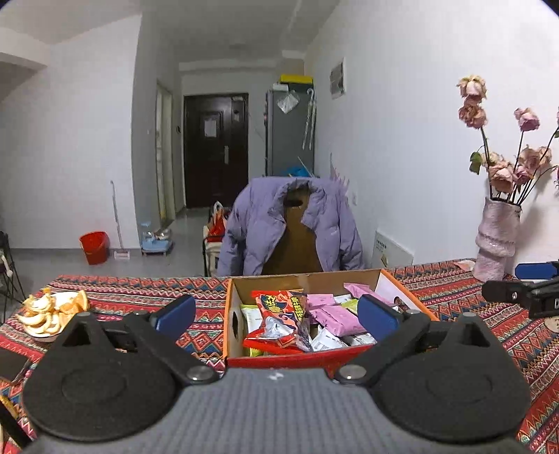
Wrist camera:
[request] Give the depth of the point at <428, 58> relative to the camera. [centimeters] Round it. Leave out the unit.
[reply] 85
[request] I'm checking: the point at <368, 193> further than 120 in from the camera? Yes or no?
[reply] No
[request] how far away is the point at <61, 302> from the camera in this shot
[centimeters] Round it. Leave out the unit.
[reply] 39
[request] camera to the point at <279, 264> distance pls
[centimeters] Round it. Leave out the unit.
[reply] 127
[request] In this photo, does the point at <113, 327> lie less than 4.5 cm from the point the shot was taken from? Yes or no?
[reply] No
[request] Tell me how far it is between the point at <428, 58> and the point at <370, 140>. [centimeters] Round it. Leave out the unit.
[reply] 75
